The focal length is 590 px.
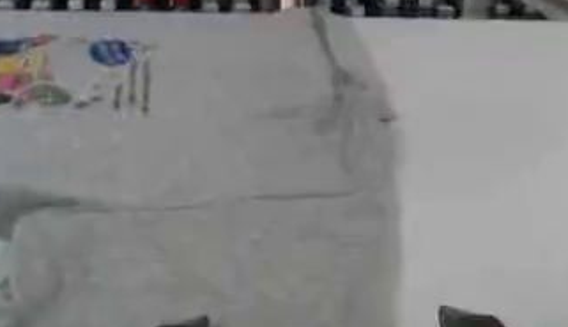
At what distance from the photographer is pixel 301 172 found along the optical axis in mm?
350

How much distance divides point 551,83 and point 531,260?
0.252m

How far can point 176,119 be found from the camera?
399mm

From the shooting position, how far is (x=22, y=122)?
387mm

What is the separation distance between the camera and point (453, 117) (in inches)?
16.66

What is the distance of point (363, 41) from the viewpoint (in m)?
0.545

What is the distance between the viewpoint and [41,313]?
0.245 meters

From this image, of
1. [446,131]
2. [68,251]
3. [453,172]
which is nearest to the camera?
[68,251]

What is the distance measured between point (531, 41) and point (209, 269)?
0.446 metres

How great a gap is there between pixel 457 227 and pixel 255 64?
0.241 metres

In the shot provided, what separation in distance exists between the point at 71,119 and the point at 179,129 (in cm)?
7.2

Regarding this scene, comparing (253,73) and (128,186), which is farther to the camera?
(253,73)

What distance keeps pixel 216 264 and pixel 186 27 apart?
331 mm

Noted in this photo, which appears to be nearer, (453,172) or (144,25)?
(453,172)

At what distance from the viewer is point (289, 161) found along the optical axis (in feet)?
1.180

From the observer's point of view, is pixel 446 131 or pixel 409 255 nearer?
pixel 409 255

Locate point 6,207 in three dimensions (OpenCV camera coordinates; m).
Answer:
(-0.144, 0.023, 0.308)

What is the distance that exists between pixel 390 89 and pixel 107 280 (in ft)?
0.916

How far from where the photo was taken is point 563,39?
586mm

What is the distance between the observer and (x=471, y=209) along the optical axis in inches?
12.82

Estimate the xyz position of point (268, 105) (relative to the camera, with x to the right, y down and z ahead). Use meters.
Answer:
(-0.011, -0.041, 0.424)

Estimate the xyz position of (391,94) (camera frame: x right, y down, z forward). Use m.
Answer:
(0.083, -0.053, 0.451)

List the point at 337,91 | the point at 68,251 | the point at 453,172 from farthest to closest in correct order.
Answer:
the point at 337,91 > the point at 453,172 > the point at 68,251
